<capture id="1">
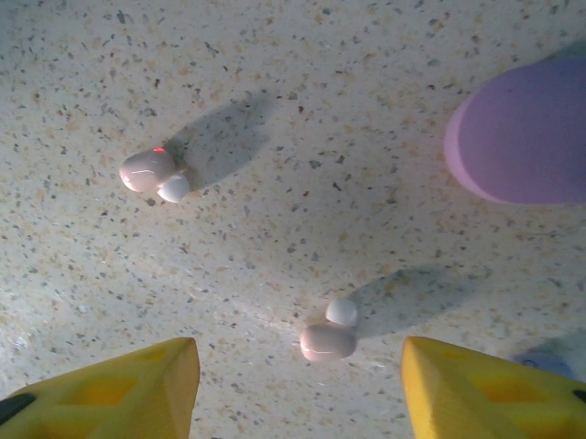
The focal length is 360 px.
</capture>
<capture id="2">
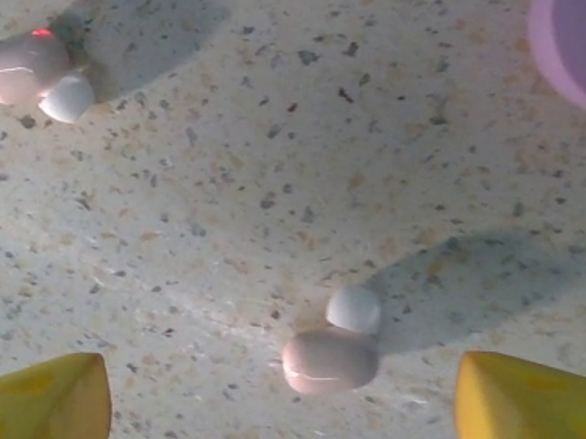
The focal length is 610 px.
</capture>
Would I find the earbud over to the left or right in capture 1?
left
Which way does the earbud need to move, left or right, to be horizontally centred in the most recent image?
right
